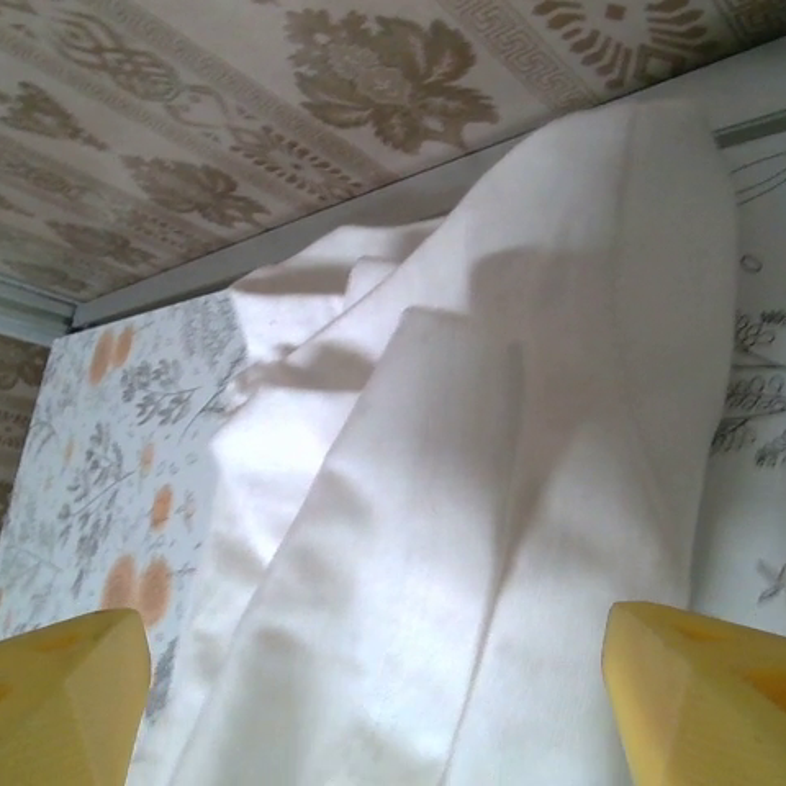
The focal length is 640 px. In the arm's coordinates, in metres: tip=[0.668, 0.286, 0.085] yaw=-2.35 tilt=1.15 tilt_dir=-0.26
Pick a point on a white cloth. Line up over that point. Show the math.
White cloth: pixel (533, 490)
Spot straight below the gripper: (503, 647)
Error right in the picture ≈ 0.012 m
Error up in the picture ≈ 0.025 m
Picture right, in the arm's axes = (cos(yaw), sin(yaw)) = (cos(-2.35), sin(-2.35)) = (-0.703, -0.711)
Picture up, in the arm's axes = (-sin(yaw), cos(yaw)) = (0.711, -0.703)
Move = error right * picture right + error up * picture up = 0.012 * (-0.703, -0.711) + 0.025 * (0.711, -0.703) = (0.009, -0.026) m
New position = tip + move = (0.668, 0.286) + (0.009, -0.026) = (0.677, 0.260) m
Length of the move = sqrt(0.009^2 + (-0.026)^2) = 0.028 m
Lined up to begin with (within 0.02 m)? 0.028 >= 0.02, so no
